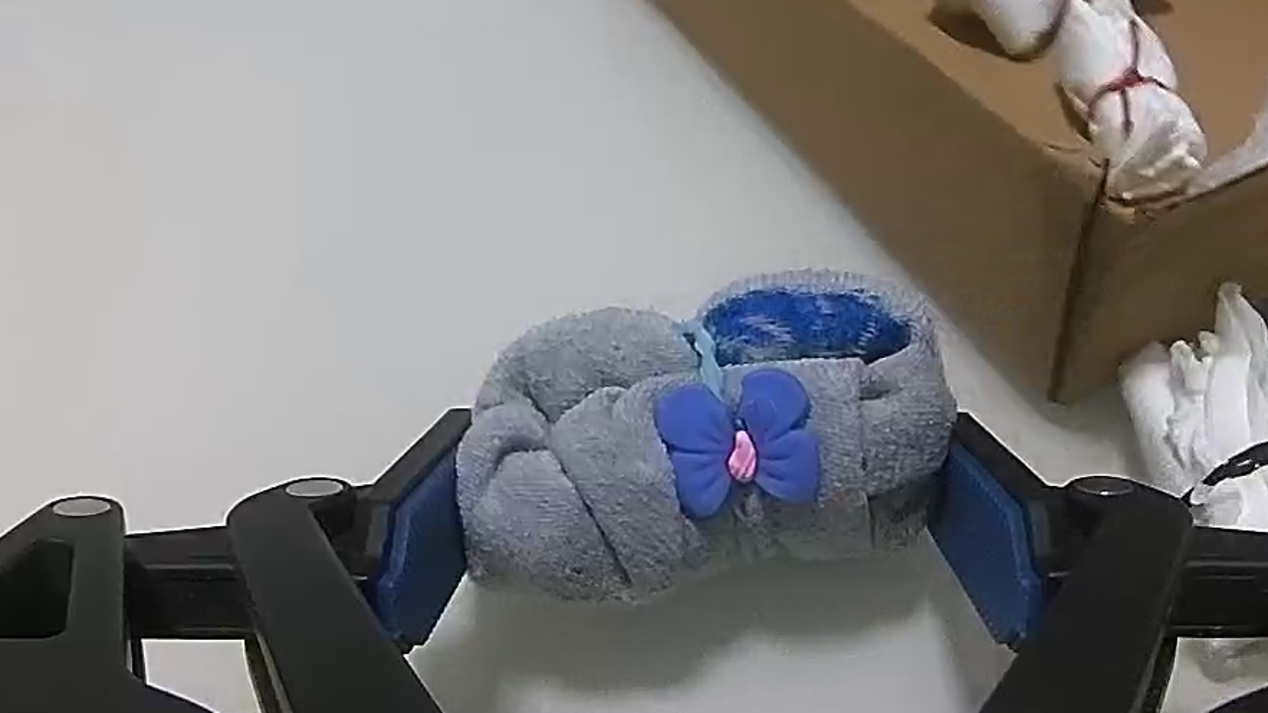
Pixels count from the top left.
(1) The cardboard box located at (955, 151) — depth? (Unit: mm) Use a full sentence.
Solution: The depth of the cardboard box located at (955, 151) is 179 millimeters.
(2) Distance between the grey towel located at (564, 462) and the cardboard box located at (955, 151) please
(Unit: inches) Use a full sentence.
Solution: The Euclidean distance from the grey towel located at (564, 462) to the cardboard box located at (955, 151) measures 3.5 inches.
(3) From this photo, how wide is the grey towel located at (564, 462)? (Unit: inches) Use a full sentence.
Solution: The true width of the grey towel located at (564, 462) is 1.2 inches.
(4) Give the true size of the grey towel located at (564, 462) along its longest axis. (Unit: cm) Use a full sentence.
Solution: From one end to the other, the grey towel located at (564, 462) is roughly 6.0 centimeters.
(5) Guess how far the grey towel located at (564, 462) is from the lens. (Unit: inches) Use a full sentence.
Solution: Seen from the camera, the grey towel located at (564, 462) lies at a depth of 4.9 inches.
